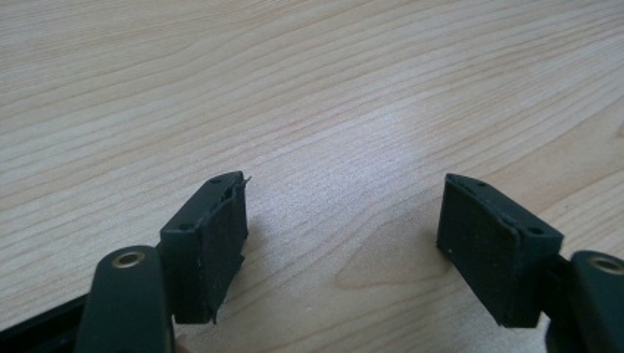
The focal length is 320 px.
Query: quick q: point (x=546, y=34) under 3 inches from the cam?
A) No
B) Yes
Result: A) No
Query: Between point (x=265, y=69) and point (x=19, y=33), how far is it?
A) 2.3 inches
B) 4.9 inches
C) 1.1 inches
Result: B) 4.9 inches
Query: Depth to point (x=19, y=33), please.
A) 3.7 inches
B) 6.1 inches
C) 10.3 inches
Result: B) 6.1 inches
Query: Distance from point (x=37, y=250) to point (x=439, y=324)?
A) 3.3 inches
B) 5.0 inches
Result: B) 5.0 inches
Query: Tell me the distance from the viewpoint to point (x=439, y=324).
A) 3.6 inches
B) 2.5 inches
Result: A) 3.6 inches
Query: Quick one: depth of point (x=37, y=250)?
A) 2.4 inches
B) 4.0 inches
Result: B) 4.0 inches
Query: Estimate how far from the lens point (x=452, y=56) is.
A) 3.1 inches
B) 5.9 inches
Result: B) 5.9 inches
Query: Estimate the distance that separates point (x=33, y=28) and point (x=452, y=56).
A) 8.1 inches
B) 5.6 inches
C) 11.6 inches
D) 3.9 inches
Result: A) 8.1 inches
